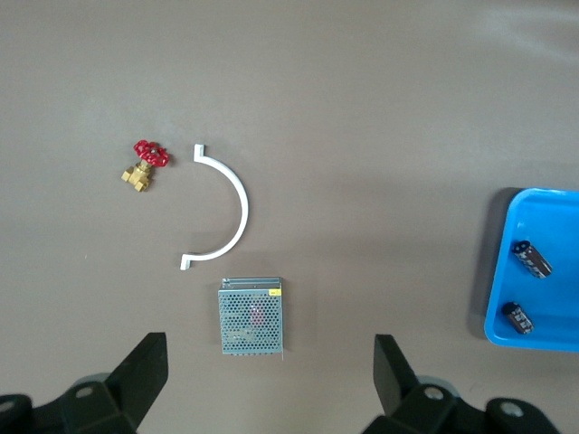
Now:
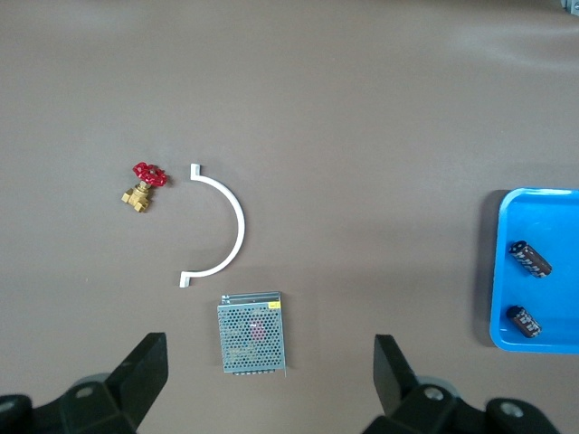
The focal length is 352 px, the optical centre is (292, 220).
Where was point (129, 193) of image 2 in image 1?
[130, 172]
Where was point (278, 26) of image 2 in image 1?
out of view
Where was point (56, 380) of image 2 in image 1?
[56, 352]
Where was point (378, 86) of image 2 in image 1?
[396, 70]
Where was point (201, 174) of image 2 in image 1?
[205, 154]
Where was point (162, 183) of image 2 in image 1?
[164, 163]
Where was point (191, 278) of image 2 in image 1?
[192, 261]
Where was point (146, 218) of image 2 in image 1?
[146, 198]
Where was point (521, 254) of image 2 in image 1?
[523, 254]
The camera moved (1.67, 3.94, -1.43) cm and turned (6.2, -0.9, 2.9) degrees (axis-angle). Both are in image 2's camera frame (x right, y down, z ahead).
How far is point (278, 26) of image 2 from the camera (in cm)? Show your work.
Match in image 1: out of view, so can't triangulate
Depth by eye ~ 55.6 cm
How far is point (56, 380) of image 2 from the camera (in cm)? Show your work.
Match in image 1: (56, 352)
Lens distortion: small
With the camera's turn undone = (56, 352) rotated by (-6.2, 0.9, -2.9) degrees = (61, 408)
Parallax in y = 408 - 380 = 28 px
Pixels from centre = 408 - 220 = 188 px
Depth = (focal length * move down - pixels from centre * move ahead) / parallax = (352 * 3.94 - 188 * (-1.43)) / 28 = (1386.88 - (-268.84)) / 28 = 1655.72 / 28 = 59.1 cm
